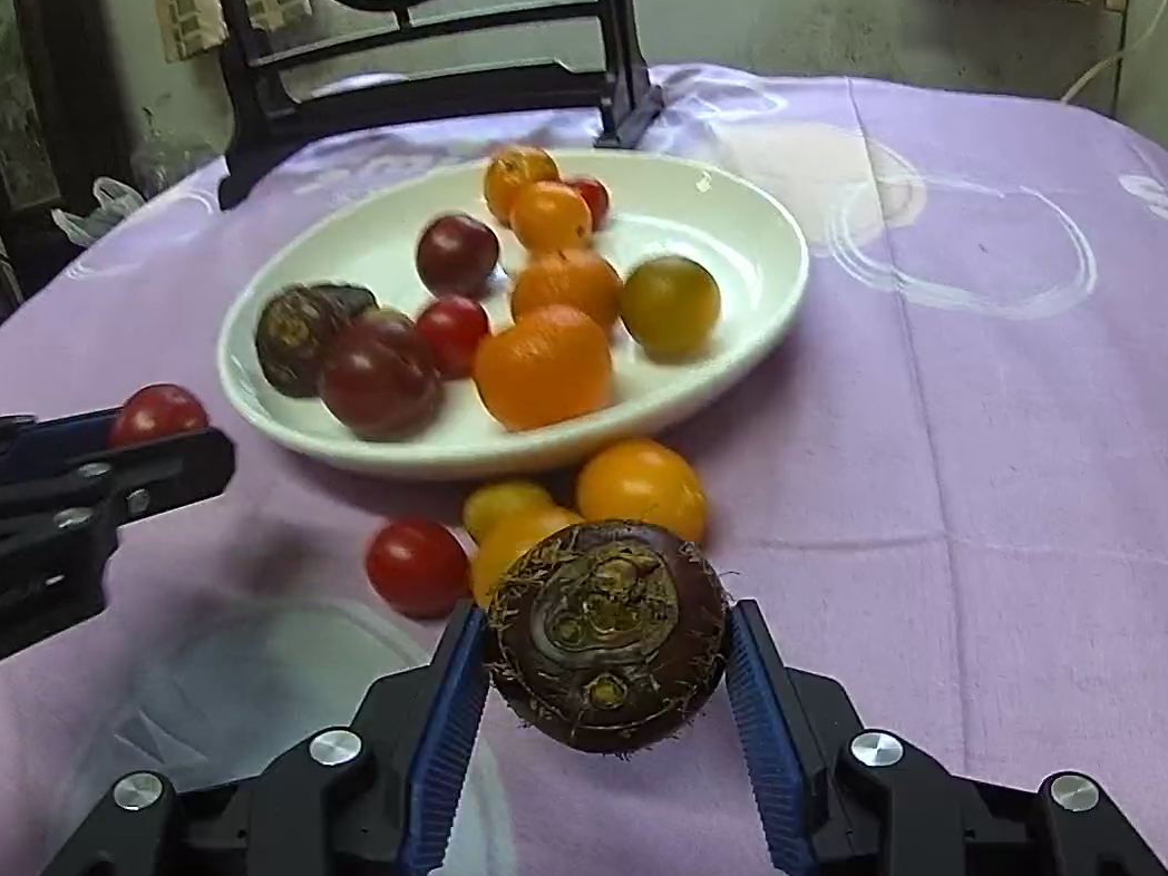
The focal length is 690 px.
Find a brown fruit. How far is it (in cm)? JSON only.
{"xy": [607, 619], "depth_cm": 10.8}
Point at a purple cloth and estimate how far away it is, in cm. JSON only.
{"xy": [1053, 483], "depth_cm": 19.9}
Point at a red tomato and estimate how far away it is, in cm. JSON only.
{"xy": [416, 563], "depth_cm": 18.3}
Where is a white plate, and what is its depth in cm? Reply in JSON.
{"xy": [670, 206], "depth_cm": 34.2}
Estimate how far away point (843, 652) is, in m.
0.173
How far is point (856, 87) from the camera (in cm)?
47.7
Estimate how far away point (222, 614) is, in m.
0.201
